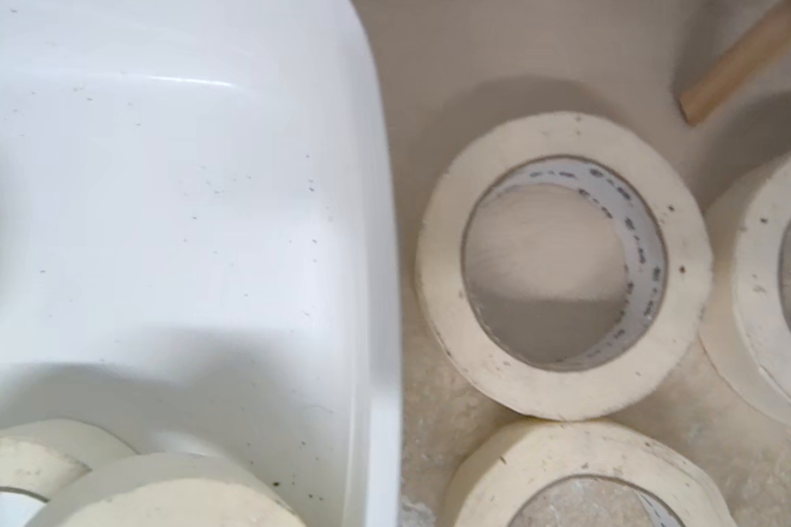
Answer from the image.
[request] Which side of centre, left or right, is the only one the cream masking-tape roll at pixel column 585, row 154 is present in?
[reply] right
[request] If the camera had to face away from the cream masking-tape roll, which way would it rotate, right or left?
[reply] left
